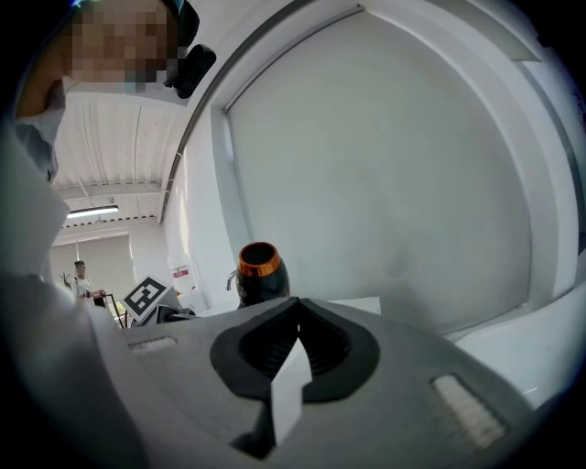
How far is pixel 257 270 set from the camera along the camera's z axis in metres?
0.17

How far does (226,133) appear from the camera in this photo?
3.526 feet

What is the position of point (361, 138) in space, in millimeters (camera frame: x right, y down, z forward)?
(305, -428, 532)

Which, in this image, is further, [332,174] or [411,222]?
[332,174]

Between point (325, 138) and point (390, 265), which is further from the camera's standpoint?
point (325, 138)

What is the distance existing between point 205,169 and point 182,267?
1.16 meters

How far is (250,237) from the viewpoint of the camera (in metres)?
1.02

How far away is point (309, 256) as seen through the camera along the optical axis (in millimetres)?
749

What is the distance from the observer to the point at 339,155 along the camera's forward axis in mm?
600

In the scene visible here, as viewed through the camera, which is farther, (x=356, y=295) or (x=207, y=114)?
(x=207, y=114)

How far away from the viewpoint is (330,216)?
0.66 metres

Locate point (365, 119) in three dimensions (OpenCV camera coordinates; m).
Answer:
(0.332, -0.526, 0.502)

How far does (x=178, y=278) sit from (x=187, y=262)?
0.23 metres

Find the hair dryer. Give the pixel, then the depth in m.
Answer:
(258,274), 0.168 m

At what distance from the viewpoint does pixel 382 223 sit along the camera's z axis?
53.4 cm

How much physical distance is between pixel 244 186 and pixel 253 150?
278 millimetres

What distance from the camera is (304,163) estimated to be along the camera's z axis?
2.320ft

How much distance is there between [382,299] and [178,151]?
2722 mm
